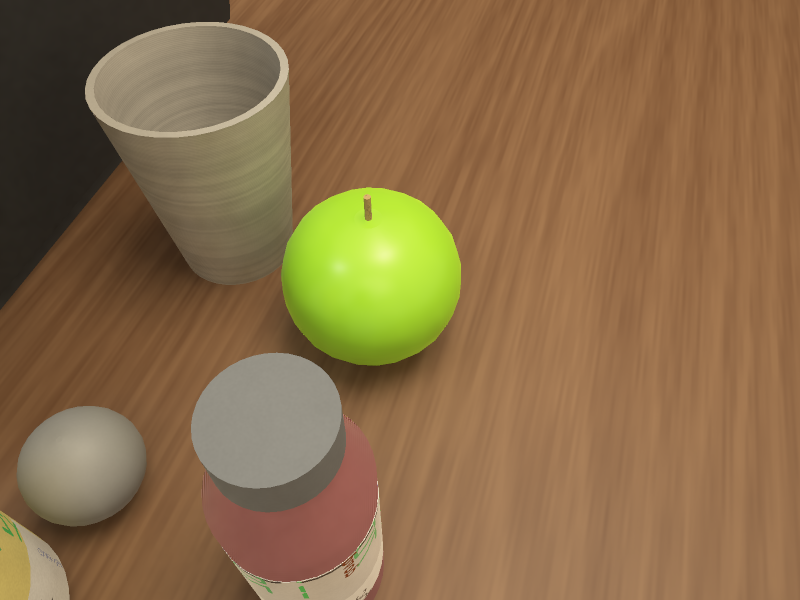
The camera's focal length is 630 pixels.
Q: Could you work out the distance between the ball at 81,466 and the point at 423,311? Measure in meters. No need to be exact.
A: 0.12 metres
Q: Which is the more distant of the point at 216,364 and the cup at 211,168?
A: the point at 216,364
Q: I'd like to know the distance between the cup at 211,168 and the bottle at 289,481. Measure in meters. No need to be exact.
A: 0.14 metres
Q: Compute the norm of the vector from the point at 249,553 to the point at 385,367. Measure in meters. No need to be exact.
A: 0.13 metres
Q: Range to the ball at 81,466? Measure in meters. No need to be exact.
A: 0.20 metres
Q: Under 0.051 metres from the camera, the bottle at 289,481?
A: no
Q: The point at 267,485 and the point at 216,364: distance? Measure in meters. No need to be exact.
A: 0.15 metres
